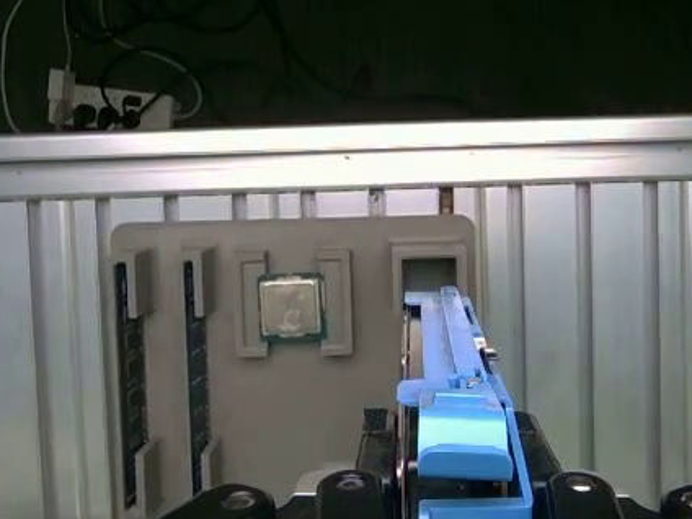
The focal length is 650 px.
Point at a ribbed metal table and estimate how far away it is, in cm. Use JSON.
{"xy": [678, 330], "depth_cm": 37.7}
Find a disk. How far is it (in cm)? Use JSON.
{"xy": [452, 353], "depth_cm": 17.4}
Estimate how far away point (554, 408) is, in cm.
37.6
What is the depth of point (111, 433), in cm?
37.4
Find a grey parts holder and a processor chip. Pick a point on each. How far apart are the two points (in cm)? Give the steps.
Grey parts holder: pixel (301, 418), depth ≈ 36.5 cm
Processor chip: pixel (292, 306), depth ≈ 35.2 cm
Offset in the image plane ≈ 6.6 cm
Depth offset = 36.5 - 35.2 = 1.3 cm
Total distance = √(offset in the image plane² + depth offset²) = √(6.6² + 1.3²) = 6.7 cm
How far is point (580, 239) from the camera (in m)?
0.375
